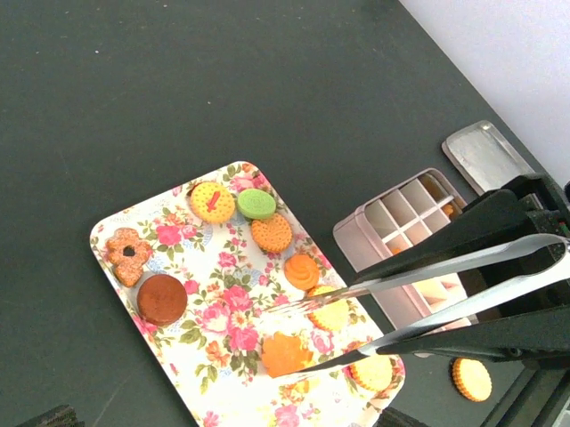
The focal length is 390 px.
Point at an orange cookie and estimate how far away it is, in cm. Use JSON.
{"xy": [270, 230], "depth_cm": 42.2}
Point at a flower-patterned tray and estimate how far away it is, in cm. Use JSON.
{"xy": [204, 347], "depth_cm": 34.9}
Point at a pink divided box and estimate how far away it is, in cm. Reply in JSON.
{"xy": [390, 224], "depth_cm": 44.8}
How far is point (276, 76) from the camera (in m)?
0.577
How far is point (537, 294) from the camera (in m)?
0.195
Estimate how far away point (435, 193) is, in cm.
52.6
